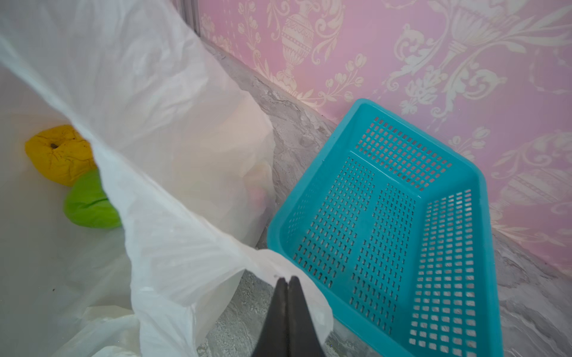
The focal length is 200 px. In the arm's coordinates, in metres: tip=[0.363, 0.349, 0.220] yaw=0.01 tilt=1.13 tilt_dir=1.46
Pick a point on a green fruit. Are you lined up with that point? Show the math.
Green fruit: at (89, 204)
Where the gripper would land if lowered straight down: (247, 318)
Error right in the image ≈ -0.190 m
Error up in the image ≈ 0.097 m
Image right, in the arm's axes = (cos(yaw), sin(yaw)) = (cos(0.01), sin(0.01)) = (1.000, 0.010)
Image up, in the arm's axes = (-sin(yaw), cos(yaw)) = (-0.010, 1.000)
Move = error right * image right + error up * image up = -0.190 * (1.000, 0.010) + 0.097 * (-0.010, 1.000) = (-0.191, 0.095) m
Goal = tip + move = (0.363, 0.349) + (-0.191, 0.095) = (0.172, 0.444) m
Distance to move = sqrt((-0.191)^2 + 0.095^2) = 0.213 m
Lined up (within 0.02 m)? 0.213 >= 0.02, so no
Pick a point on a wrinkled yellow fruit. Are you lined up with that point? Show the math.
Wrinkled yellow fruit: at (59, 155)
Where the gripper would land if lowered straight down: (247, 318)
Error right in the image ≈ -0.248 m
Error up in the image ≈ 0.151 m
Image right, in the arm's axes = (cos(yaw), sin(yaw)) = (cos(0.01), sin(0.01)) = (1.000, 0.010)
Image up, in the arm's axes = (-sin(yaw), cos(yaw)) = (-0.010, 1.000)
Move = error right * image right + error up * image up = -0.248 * (1.000, 0.010) + 0.151 * (-0.010, 1.000) = (-0.250, 0.149) m
Goal = tip + move = (0.363, 0.349) + (-0.250, 0.149) = (0.113, 0.498) m
Distance to move = sqrt((-0.250)^2 + 0.149^2) = 0.291 m
Lined up (within 0.02 m)? 0.291 >= 0.02, so no
